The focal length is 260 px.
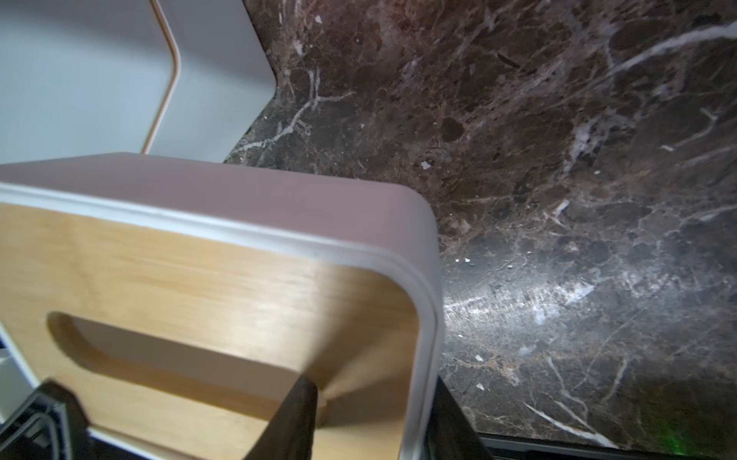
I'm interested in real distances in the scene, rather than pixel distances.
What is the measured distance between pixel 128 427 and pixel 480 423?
0.256 m

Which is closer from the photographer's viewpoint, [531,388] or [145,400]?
[145,400]

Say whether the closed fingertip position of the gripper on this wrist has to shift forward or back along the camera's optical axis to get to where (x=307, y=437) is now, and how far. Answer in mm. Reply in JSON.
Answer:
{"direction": "back", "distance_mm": 20}

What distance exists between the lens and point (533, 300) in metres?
0.190

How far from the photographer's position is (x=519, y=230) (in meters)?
0.184

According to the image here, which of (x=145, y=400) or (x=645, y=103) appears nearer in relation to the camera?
(x=145, y=400)

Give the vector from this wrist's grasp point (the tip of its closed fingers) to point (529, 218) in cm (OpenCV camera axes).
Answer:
(11.4, -6.2, 8.4)

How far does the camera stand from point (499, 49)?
0.167m

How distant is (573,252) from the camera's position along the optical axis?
0.170m

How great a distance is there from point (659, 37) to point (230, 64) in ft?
0.937

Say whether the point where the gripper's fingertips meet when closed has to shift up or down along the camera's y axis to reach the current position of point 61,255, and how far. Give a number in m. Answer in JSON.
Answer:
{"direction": "up", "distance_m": 0.045}

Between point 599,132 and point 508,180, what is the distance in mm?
52

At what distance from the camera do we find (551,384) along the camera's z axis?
196 millimetres

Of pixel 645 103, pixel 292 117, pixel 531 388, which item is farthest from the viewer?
pixel 292 117

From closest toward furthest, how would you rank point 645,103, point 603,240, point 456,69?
point 645,103
point 603,240
point 456,69

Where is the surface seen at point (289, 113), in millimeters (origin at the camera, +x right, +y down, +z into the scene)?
(-79, -121, 272)

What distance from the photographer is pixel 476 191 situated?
19.4 cm

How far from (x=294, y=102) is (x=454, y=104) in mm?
162

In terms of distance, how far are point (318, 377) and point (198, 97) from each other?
9.80 inches

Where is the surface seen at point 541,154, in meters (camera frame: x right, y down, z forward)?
(0.115, -0.050, 0.168)

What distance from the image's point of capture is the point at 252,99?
10.32 inches

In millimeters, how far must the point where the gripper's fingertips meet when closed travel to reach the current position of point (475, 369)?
173

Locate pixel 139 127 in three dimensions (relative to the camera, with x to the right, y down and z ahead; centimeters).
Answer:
(-19.3, -8.8, 22.1)

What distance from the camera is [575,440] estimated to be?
0.641 ft

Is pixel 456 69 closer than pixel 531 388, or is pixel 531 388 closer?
pixel 456 69

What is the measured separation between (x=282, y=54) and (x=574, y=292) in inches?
12.45

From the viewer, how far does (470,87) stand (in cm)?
18.0
